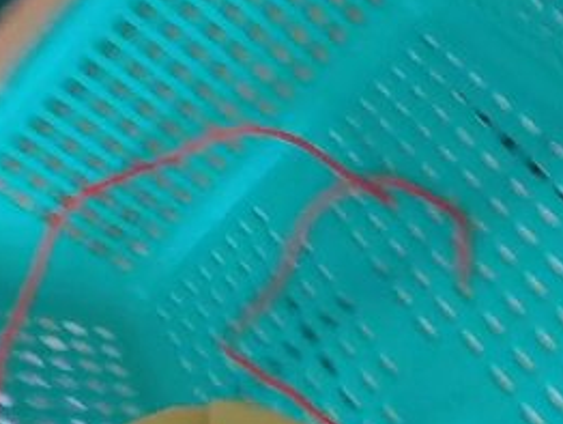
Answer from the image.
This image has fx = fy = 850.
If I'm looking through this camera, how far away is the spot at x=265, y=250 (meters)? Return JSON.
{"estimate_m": 0.35}
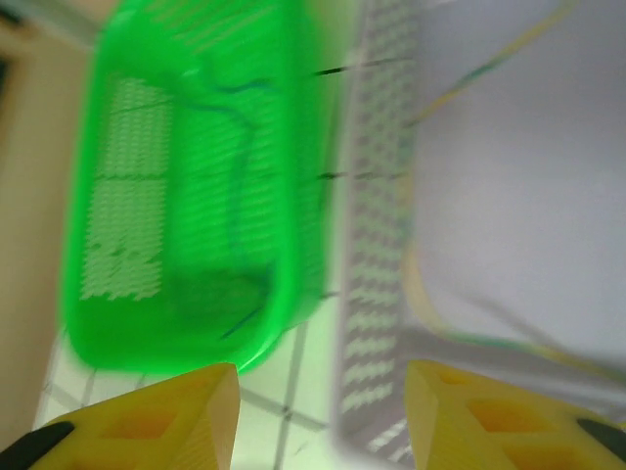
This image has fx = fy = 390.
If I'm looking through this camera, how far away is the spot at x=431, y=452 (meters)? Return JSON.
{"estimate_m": 0.07}
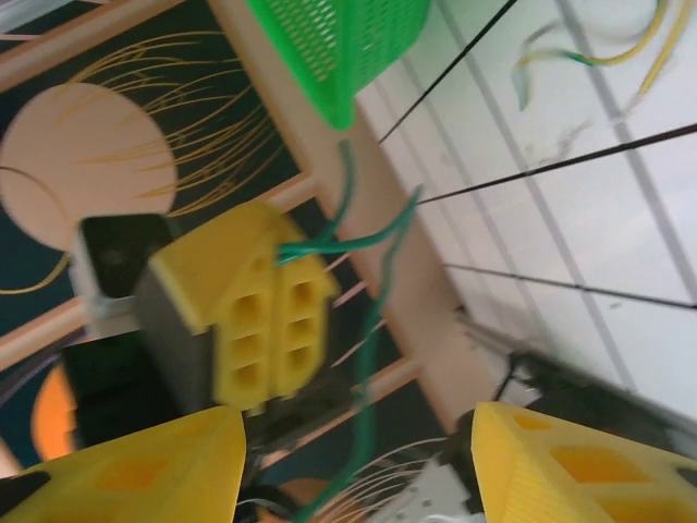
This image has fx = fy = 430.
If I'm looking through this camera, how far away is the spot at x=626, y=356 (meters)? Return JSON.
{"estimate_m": 0.33}
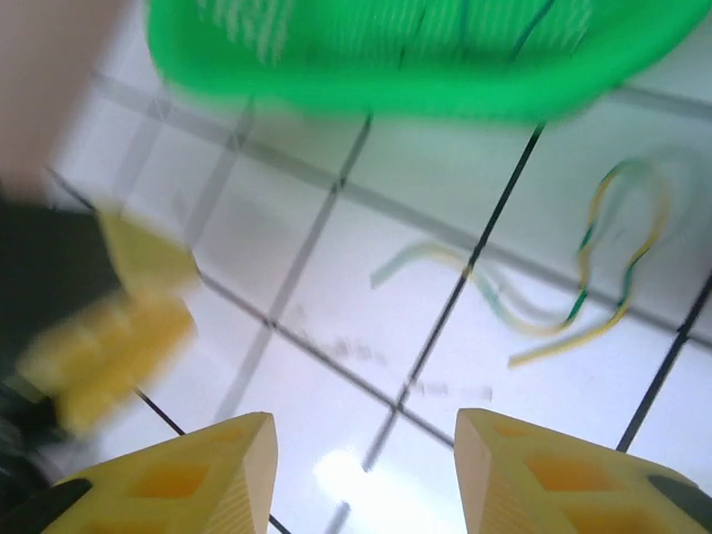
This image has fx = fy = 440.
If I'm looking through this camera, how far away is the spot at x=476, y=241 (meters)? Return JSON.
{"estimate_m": 0.24}
